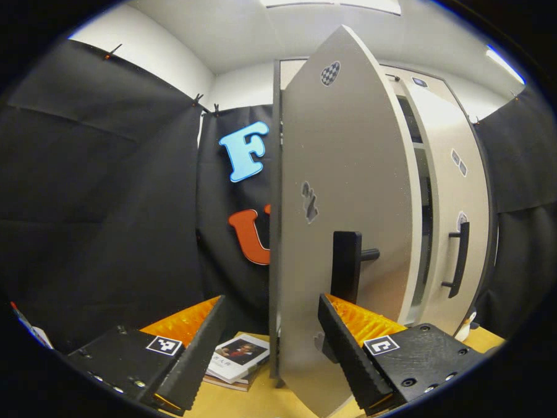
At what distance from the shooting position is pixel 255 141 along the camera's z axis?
1.015 meters

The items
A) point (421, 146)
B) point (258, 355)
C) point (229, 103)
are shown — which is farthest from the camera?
point (229, 103)

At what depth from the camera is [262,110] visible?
1036mm

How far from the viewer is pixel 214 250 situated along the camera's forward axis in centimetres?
99.3

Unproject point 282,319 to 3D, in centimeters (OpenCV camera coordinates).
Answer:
(0.7, 24.7, 34.0)

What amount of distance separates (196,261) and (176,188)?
1.400 feet

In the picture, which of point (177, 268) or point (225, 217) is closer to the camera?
point (177, 268)

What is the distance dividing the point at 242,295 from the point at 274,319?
2.380 ft

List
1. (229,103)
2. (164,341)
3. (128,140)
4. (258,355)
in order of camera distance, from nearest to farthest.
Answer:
(164,341) < (258,355) < (128,140) < (229,103)

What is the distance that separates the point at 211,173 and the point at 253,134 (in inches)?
13.16

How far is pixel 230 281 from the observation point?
0.987 meters

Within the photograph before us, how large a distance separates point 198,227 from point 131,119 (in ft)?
2.310

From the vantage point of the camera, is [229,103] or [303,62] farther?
[229,103]

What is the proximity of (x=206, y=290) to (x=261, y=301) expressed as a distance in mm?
313

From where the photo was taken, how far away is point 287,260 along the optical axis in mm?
329

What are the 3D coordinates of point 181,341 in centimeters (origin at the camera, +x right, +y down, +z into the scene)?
(-4.5, 6.9, 6.4)

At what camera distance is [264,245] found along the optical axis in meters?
0.975

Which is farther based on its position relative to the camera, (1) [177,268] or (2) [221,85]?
(2) [221,85]

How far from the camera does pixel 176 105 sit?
2.657 feet

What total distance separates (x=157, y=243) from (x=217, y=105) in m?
0.994

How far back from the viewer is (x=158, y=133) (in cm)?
74.1

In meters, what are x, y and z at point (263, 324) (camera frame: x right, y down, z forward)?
(-0.086, 0.752, 0.965)

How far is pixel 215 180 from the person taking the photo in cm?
102.5
